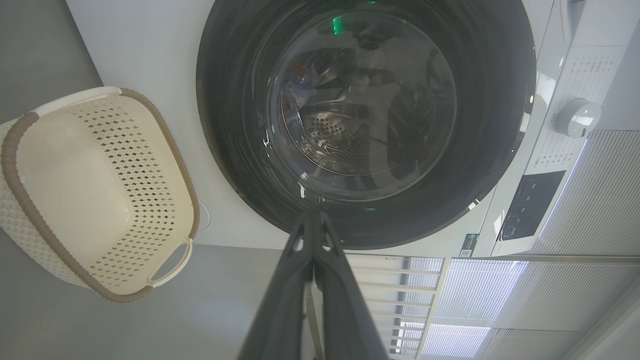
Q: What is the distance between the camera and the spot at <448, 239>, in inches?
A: About 18.5 in.
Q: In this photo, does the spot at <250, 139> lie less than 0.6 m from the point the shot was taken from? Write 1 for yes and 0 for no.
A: 1
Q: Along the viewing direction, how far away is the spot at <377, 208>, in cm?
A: About 43.7 cm.
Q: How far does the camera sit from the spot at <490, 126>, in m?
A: About 0.336 m.
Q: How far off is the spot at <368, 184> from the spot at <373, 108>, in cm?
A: About 14.0 cm.
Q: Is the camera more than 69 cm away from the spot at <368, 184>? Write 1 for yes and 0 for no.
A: 0
